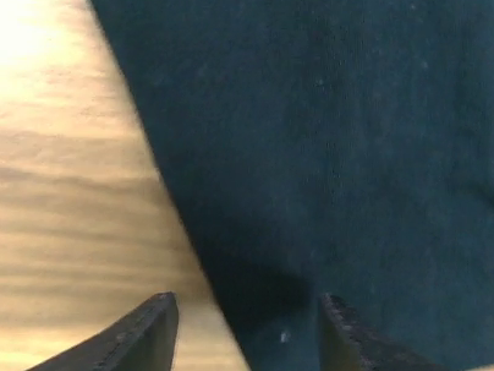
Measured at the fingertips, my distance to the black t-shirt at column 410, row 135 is 7.3 centimeters.
